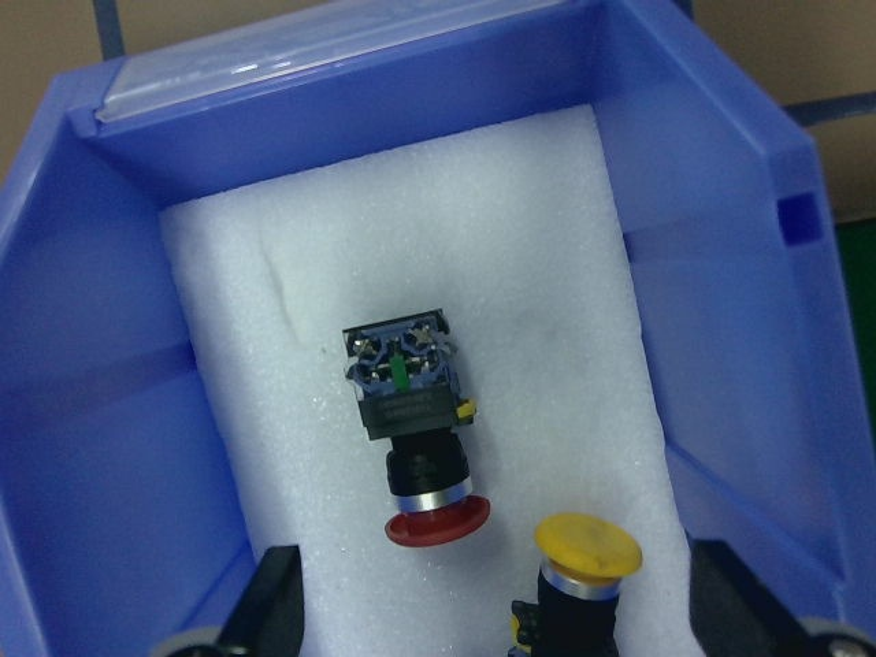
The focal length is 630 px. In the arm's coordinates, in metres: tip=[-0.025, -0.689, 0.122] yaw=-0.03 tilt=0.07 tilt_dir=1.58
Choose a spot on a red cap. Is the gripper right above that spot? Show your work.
Red cap: at (448, 523)
Where the gripper would land: (476, 467)
Gap right in the image ≈ -0.011 m
Gap up in the image ≈ -0.010 m
Image right, in the arm's axes = (cos(yaw), sin(yaw)) = (cos(-0.03), sin(-0.03)) = (1.000, -0.030)
Image up, in the arm's axes = (-sin(yaw), cos(yaw)) = (0.030, 1.000)
Move = gap right × image right + gap up × image up = -0.011 × (1.000, -0.030) + (-0.010) × (0.030, 1.000) = (-0.011, -0.010) m
Target = tip + move = (-0.025, -0.689) + (-0.011, -0.010) = (-0.036, -0.699) m
Distance to move = √((-0.011)² + (-0.010)²) = 0.015 m
Lined up (within 0.02 m)? 0.015 < 0.02, so yes
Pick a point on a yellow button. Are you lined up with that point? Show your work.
Yellow button: at (589, 546)
Where the gripper would land: (476, 467)
Gap right in the image ≈ 0.039 m
Gap up in the image ≈ -0.022 m
Image right, in the arm's axes = (cos(yaw), sin(yaw)) = (cos(-0.03), sin(-0.03)) = (1.000, -0.030)
Image up, in the arm's axes = (-sin(yaw), cos(yaw)) = (0.030, 1.000)
Move = gap right × image right + gap up × image up = 0.039 × (1.000, -0.030) + (-0.022) × (0.030, 1.000) = (0.038, -0.023) m
Target = tip + move = (-0.025, -0.689) + (0.038, -0.023) = (0.013, -0.712) m
Distance to move = √(0.038² + (-0.023)²) = 0.044 m
Lined up (within 0.02 m)? 0.044 ≥ 0.02, so no
